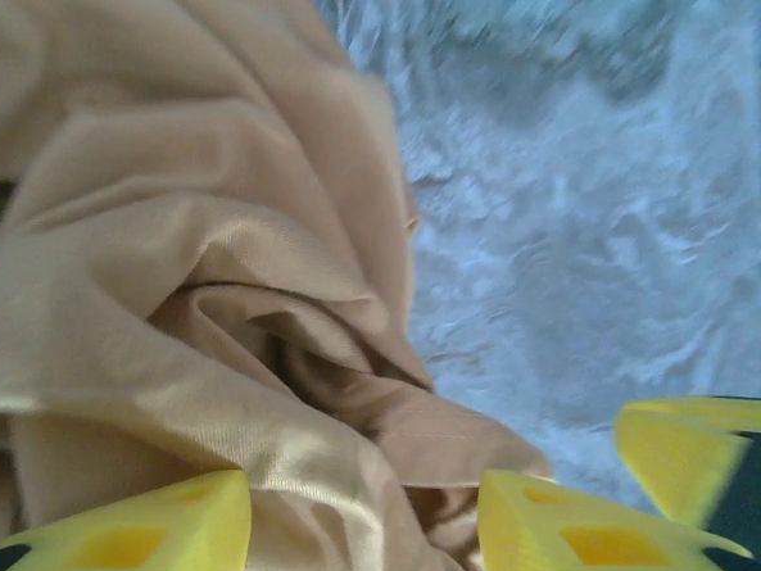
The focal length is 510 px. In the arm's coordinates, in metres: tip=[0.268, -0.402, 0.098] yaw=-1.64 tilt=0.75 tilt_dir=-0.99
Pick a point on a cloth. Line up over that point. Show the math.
Cloth: pixel (180, 218)
Where the gripper would land: (354, 493)
Gap right in the picture: about -0.029 m
Gap up in the picture: about 0.051 m
Picture right, in the arm's axes = (cos(yaw), sin(yaw)) = (cos(-1.64), sin(-1.64)) = (-0.069, -0.998)
Picture up, in the arm's axes = (-sin(yaw), cos(yaw)) = (0.998, -0.069)
Move = gap right * picture right + gap up * picture up = -0.029 * (-0.069, -0.998) + 0.051 * (0.998, -0.069) = (0.053, 0.025) m
Goal = tip + move = (0.268, -0.402) + (0.053, 0.025) = (0.321, -0.377) m
Length of the move = sqrt(0.053^2 + 0.025^2) = 0.059 m
Lined up before the move (within 0.02 m)? 0.059 >= 0.02, so no
